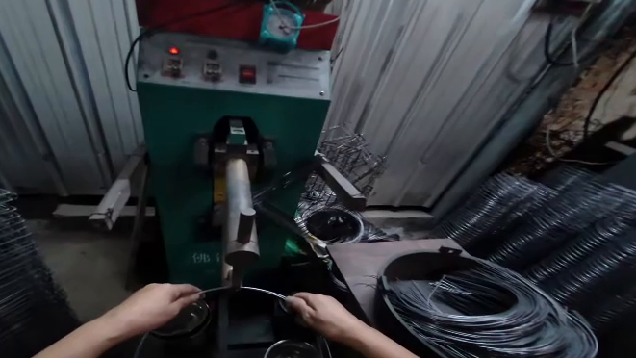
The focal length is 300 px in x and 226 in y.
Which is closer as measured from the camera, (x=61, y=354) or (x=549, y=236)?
(x=61, y=354)

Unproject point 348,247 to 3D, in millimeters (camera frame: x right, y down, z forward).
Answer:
(91, 276, 911)

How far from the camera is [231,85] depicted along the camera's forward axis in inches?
22.74

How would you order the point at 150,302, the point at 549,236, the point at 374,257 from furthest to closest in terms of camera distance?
the point at 549,236, the point at 374,257, the point at 150,302

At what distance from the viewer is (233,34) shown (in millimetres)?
609

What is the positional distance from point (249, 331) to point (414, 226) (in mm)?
1336

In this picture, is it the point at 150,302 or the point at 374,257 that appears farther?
the point at 374,257

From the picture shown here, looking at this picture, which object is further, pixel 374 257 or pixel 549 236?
pixel 549 236

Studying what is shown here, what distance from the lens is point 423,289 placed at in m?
0.717

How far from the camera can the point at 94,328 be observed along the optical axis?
0.247 meters

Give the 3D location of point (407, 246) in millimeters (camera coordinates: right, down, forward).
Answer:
(281, 291, 990)

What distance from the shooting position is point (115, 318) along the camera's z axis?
0.264 m

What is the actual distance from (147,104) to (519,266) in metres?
1.625

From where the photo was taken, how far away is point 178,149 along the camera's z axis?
1.991ft

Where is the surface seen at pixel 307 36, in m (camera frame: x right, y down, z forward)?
(-0.029, -0.365, 0.684)

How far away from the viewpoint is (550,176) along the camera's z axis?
1.682 meters

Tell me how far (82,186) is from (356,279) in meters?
1.291

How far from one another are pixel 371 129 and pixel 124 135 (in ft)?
3.357

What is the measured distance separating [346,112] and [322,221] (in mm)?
605

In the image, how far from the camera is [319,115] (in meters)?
0.650

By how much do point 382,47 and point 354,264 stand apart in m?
0.990

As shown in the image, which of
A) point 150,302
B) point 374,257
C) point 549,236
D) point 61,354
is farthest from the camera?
point 549,236

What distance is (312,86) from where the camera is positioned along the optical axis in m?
0.625
